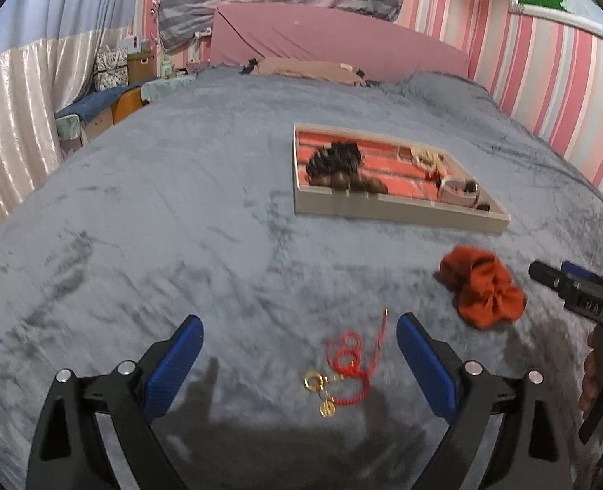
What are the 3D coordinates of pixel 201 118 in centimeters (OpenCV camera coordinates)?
(-23.4, -29.6, 51.0)

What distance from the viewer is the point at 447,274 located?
0.694ft

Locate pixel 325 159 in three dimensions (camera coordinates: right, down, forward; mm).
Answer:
(32, -113, 323)

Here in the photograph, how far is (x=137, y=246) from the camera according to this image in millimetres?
211

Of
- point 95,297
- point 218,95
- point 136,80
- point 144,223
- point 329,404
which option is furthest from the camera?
point 136,80

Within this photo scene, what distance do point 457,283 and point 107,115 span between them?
6.344 ft

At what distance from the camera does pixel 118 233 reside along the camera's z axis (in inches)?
8.62

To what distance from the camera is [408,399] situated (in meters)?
0.143

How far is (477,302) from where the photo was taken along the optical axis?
18.3cm

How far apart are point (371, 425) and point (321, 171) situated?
0.287 meters

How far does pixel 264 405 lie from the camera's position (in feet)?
0.444

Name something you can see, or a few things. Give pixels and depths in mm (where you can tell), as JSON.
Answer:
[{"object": "wall", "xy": [553, 83]}, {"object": "pink padded headboard", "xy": [331, 41], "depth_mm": 1342}, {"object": "wide bed", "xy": [199, 202], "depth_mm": 274}]

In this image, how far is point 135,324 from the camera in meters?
0.156

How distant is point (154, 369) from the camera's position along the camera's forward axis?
6.9 centimetres

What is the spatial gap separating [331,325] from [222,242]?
0.126 meters

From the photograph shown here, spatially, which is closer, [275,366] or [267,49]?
[275,366]

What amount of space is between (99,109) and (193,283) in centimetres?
165.3

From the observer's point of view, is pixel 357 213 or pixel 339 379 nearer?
pixel 339 379
